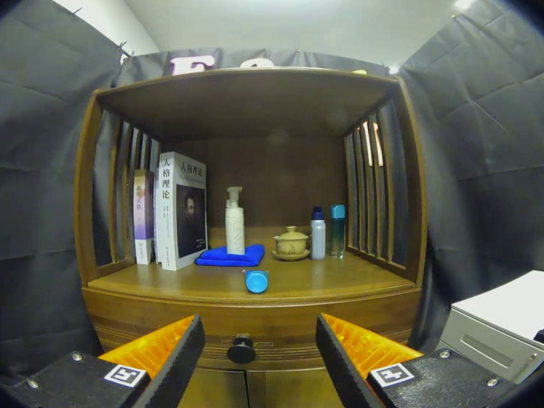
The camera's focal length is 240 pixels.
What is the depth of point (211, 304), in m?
0.302
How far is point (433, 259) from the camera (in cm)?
92.8
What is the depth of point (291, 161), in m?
0.661
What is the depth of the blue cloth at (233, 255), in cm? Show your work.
True span ≈ 13.9 cm
Endpoints: (200, 255), (263, 255)
Apparent span = 263 - 200 = 63 px
Depth = focal length * true span / apparent span = 240 * 13.9 / 63 = 53.0 cm
